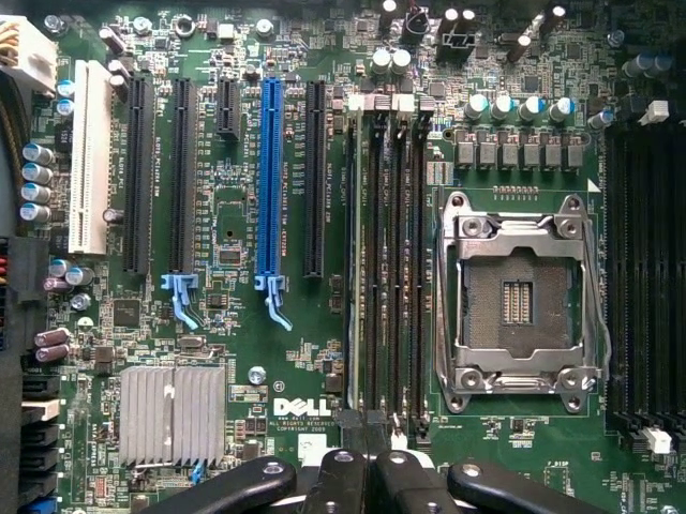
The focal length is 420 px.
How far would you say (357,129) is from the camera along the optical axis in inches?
6.86

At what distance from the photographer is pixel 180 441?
0.616ft

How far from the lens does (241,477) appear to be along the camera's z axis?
8.4 centimetres

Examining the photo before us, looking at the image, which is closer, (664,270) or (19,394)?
(19,394)

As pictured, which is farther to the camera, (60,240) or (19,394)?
(60,240)

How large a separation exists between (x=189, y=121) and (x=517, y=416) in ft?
0.679

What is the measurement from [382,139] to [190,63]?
100 mm

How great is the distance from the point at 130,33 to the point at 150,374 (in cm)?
16.2

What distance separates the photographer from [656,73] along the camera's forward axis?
0.202 m

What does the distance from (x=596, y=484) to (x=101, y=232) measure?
10.25 inches

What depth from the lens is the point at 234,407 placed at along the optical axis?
19.6cm

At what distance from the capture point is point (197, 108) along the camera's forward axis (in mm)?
201

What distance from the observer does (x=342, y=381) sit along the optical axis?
0.646ft

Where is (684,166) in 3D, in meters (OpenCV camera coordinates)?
(0.165, -0.046, 0.202)

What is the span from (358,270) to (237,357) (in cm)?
7.0

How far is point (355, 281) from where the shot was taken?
0.194m

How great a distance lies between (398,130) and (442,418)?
136mm

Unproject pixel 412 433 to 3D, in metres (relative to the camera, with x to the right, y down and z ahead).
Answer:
(0.032, 0.078, 0.191)

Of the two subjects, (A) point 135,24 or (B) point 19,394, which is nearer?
(B) point 19,394

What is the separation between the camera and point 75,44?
0.201m

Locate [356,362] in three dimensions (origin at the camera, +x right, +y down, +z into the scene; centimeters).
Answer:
(0.6, 4.4, 18.3)
